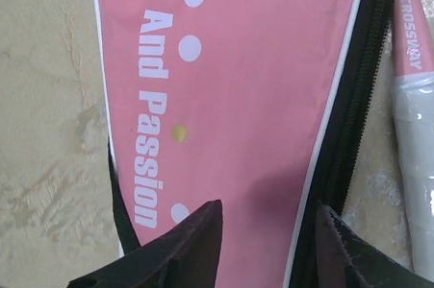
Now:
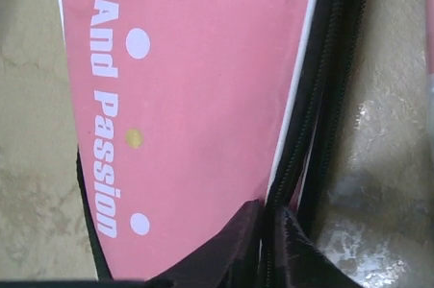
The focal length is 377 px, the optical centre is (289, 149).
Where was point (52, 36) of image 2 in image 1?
[31, 26]
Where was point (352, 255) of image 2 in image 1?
hidden
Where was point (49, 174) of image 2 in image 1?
[12, 164]
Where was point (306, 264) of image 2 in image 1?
on the gripper
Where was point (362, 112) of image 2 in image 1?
hidden
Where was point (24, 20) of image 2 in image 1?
out of view
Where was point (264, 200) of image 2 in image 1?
moved
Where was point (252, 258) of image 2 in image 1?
on the gripper
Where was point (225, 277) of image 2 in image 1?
on the gripper
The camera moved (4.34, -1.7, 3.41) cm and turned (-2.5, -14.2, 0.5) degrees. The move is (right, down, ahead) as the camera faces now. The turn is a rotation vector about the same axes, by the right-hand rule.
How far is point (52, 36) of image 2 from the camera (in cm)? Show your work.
Same point in image 1: (31, 26)
Lens distortion: small
Corrected for the turn = (31, 26) rotated by (2.5, 14.2, -0.5) degrees = (147, 25)
Disparity in x = 147 − 52 = 95 px
Pixels from centre = 147 − 289 = -142 px
Depth = (focal length × move right − pixels from centre × move ahead) / disparity = (377 × 4.34 − (-142) × 3.41) / 95 = (1636.18 − (-484.22)) / 95 = 2120.4 / 95 = 22.3 cm
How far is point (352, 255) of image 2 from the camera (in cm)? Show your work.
Same point in image 1: hidden, so can't triangulate
Depth ≈ 15.5 cm
